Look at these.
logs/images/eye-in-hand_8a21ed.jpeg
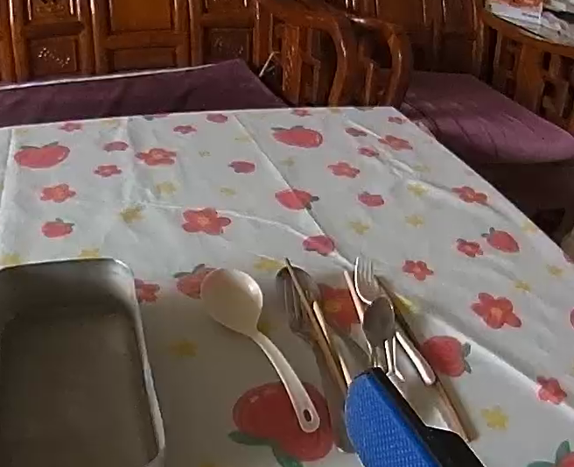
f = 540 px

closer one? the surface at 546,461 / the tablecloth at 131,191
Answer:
The surface at 546,461 is closer.
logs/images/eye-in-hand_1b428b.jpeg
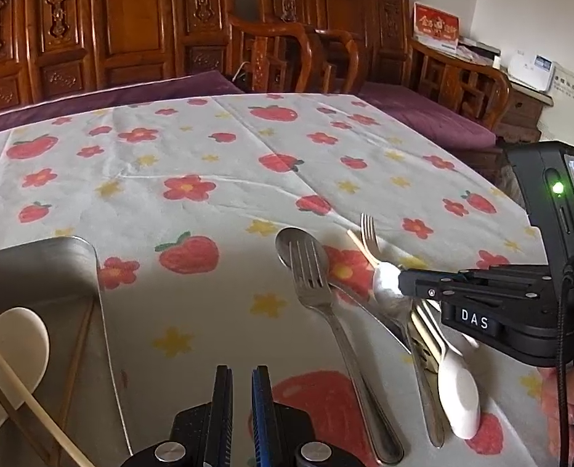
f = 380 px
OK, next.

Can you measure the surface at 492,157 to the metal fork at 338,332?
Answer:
Roughly 122.1 cm.
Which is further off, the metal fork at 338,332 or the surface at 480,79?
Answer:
The surface at 480,79, it's more distant.
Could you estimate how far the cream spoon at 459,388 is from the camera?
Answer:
Estimated at 20.9 cm.
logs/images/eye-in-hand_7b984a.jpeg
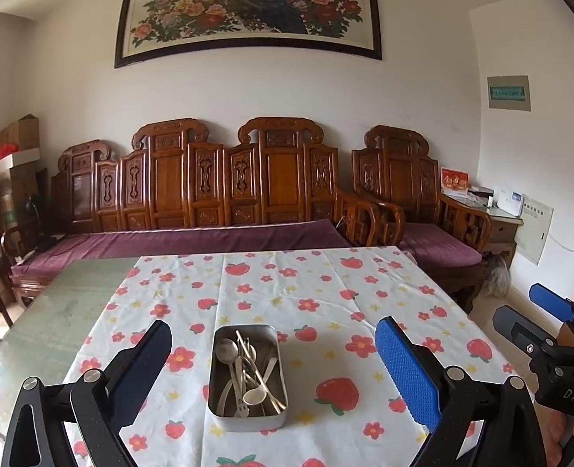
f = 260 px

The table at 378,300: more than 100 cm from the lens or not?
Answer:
no
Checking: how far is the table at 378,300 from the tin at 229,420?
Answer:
About 50.2 cm.
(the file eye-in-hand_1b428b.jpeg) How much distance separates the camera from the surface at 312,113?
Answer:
Depth: 63.2 cm.
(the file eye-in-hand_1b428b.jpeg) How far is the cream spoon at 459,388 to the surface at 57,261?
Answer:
27.2 cm or so.
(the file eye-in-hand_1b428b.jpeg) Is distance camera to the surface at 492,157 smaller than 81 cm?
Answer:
no
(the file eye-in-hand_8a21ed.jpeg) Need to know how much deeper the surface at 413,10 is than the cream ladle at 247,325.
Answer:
Close to 113.6 cm.
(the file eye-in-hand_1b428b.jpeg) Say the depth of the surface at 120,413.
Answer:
17.7 cm.
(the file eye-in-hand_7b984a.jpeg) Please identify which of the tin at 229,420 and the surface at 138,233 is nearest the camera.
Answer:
The tin at 229,420, I think.
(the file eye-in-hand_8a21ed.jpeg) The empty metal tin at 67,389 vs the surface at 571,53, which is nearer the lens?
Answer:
The empty metal tin at 67,389 is the nearer one.
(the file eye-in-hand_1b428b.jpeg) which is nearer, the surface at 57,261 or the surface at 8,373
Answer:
The surface at 8,373 is nearer.
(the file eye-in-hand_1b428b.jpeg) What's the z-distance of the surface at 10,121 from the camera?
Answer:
Roughly 81.3 cm.
